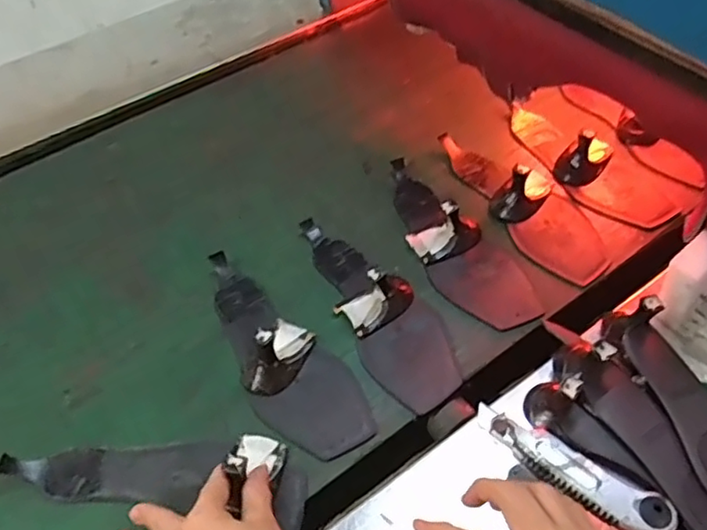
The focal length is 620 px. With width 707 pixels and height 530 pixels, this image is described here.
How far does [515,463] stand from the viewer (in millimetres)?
461

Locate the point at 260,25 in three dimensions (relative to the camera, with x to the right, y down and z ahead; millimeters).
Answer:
(-130, -340, 938)

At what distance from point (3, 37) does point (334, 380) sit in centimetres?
148.5

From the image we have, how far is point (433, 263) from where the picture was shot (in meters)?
0.619

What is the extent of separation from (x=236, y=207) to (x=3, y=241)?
24.6 centimetres

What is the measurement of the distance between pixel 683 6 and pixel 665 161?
237 millimetres

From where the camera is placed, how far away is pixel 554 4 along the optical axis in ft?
1.761

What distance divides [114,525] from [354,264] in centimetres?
31.3

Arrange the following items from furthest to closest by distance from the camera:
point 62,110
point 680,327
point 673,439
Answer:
point 62,110
point 680,327
point 673,439

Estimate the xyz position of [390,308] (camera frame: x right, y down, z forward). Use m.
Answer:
(0.036, 0.042, 0.590)

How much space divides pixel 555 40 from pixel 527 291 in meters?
0.228

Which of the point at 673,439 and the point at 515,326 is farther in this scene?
the point at 515,326

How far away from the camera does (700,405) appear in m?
0.466

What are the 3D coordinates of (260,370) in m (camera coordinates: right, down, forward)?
(-0.080, 0.095, 0.552)

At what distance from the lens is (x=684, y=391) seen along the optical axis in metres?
0.475

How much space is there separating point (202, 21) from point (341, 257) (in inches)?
19.88

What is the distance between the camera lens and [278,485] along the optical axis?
50.0cm

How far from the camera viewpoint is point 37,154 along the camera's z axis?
2.632ft

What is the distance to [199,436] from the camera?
53.3cm

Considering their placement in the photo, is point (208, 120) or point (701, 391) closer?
point (701, 391)

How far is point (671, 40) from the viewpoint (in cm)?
48.8

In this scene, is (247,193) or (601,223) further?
(247,193)

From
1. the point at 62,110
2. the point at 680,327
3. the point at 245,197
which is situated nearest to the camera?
the point at 680,327
